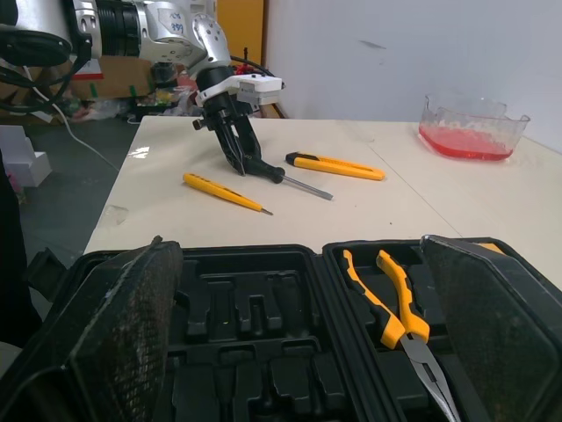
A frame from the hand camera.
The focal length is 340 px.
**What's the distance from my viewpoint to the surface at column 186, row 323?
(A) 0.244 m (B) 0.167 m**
(A) 0.244 m

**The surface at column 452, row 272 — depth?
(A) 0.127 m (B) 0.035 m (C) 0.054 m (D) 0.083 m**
(D) 0.083 m

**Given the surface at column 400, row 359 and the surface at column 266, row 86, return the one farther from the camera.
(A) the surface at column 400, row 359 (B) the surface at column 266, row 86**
(B) the surface at column 266, row 86

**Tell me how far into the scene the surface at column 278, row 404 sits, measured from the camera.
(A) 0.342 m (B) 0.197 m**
(B) 0.197 m

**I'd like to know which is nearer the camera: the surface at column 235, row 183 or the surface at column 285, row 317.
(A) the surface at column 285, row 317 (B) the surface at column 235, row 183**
(A) the surface at column 285, row 317

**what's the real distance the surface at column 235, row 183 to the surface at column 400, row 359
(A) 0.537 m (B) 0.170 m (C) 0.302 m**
(C) 0.302 m

